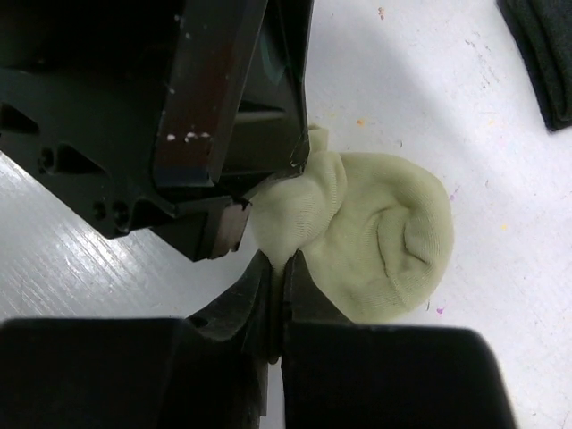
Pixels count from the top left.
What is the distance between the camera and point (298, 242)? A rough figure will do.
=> Maybe 14 centimetres.
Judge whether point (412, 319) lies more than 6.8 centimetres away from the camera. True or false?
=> True
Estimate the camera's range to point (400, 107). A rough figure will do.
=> It's about 17 centimetres away.
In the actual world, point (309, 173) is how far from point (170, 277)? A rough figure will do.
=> approx 7 centimetres
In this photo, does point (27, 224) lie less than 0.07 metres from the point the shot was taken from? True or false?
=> False
